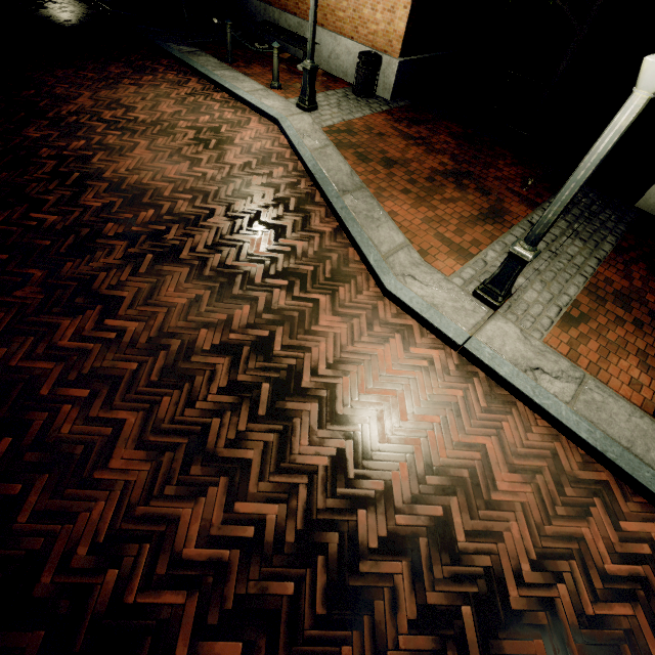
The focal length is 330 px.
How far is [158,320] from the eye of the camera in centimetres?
376

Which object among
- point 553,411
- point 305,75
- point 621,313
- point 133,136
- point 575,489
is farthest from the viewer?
point 305,75

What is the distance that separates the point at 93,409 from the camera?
3.08 meters

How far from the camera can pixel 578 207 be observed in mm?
6375

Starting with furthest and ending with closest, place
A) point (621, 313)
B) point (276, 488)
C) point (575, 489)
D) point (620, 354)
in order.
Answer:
point (621, 313)
point (620, 354)
point (575, 489)
point (276, 488)

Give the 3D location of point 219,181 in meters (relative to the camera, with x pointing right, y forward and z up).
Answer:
(-1.85, 5.62, 2.50)

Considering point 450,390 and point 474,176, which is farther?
point 474,176

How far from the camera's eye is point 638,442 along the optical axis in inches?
135

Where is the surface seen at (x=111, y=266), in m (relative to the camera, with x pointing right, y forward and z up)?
(-2.75, 4.17, 0.77)

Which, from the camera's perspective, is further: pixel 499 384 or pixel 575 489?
pixel 499 384

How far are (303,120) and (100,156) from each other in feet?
13.3

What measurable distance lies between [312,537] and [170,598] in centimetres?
108

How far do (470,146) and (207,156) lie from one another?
579 centimetres

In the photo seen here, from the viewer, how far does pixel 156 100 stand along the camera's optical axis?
23.7ft

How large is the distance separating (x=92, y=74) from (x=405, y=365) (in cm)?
980

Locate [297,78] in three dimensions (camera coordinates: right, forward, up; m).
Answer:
(-0.82, 8.87, 6.75)

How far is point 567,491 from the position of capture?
3.17 metres

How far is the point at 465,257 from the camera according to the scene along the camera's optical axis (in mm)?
5012

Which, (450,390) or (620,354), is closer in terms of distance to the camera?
(450,390)

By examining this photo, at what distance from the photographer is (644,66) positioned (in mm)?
2463

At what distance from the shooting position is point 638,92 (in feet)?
8.46

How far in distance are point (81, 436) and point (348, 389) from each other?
2.52 metres

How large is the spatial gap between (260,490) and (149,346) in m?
1.95
